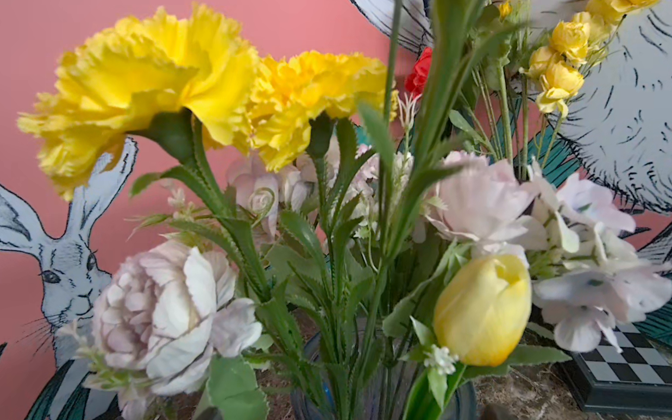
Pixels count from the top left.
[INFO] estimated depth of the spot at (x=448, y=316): 5.6in
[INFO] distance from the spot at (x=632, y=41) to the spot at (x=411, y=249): 23.5in
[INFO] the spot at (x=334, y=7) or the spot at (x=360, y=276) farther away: the spot at (x=334, y=7)
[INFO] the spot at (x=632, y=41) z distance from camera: 20.8in
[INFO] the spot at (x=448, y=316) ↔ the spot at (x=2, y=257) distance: 15.6in
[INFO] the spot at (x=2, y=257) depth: 13.4in
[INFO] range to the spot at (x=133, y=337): 5.3in
